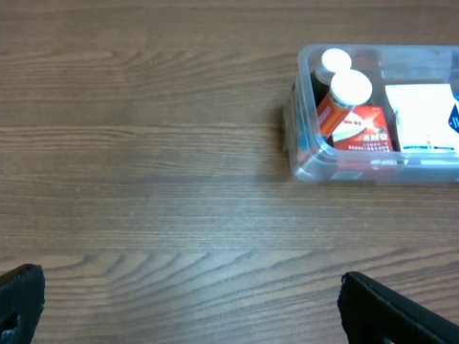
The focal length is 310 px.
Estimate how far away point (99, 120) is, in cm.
39.9
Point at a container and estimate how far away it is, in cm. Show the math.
Pixel: (394, 65)
Edges: (389, 46), (389, 182)
Size in pixels = 182 − 46 = 136 px
Physical size ≈ 15.4 cm
Distance from the camera = focal length × physical size / size in pixels = 310 × 15.4 / 136 = 35.1 cm
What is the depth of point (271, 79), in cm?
43.2
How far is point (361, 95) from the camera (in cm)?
25.9
